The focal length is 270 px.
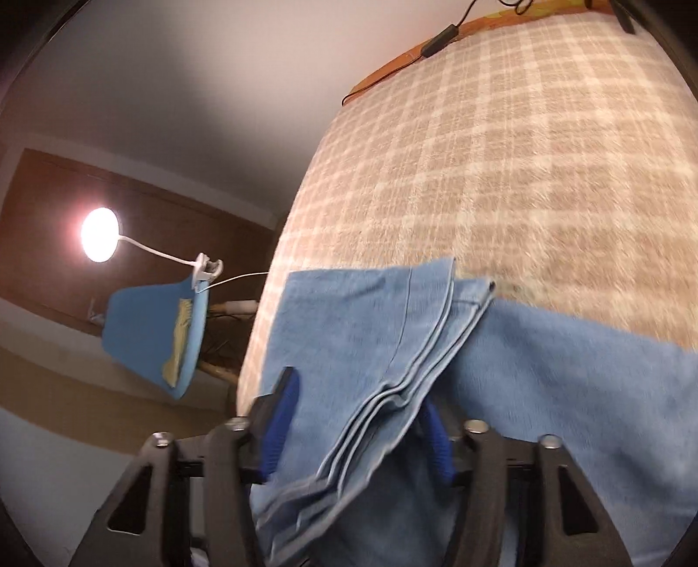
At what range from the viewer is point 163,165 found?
2.969ft

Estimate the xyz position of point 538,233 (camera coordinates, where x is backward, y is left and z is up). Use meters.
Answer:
(-0.102, -0.089, 0.032)

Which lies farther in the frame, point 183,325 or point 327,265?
point 183,325

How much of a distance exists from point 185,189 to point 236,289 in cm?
60.8

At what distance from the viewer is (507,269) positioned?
0.369 feet

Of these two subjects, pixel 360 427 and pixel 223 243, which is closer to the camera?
pixel 360 427

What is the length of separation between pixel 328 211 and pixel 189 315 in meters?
0.617

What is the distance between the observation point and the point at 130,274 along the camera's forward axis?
1002 mm

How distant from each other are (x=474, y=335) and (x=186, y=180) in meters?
1.442

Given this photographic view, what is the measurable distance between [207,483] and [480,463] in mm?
70

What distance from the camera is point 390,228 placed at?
7.49 inches

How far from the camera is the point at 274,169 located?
2.822 feet

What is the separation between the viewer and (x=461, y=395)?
101 mm

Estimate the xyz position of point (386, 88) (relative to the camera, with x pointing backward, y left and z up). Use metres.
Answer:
(-0.271, -0.046, 0.279)

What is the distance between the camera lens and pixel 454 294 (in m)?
0.116

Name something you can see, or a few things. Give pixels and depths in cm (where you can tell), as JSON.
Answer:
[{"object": "clip lamp", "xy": [99, 234]}, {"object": "pants", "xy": [545, 371], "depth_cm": 7.6}, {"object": "blue chair", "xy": [153, 336], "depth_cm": 75.4}]

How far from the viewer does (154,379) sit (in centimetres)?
71.4

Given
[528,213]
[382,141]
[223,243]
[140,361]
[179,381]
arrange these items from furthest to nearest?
[223,243], [140,361], [179,381], [382,141], [528,213]
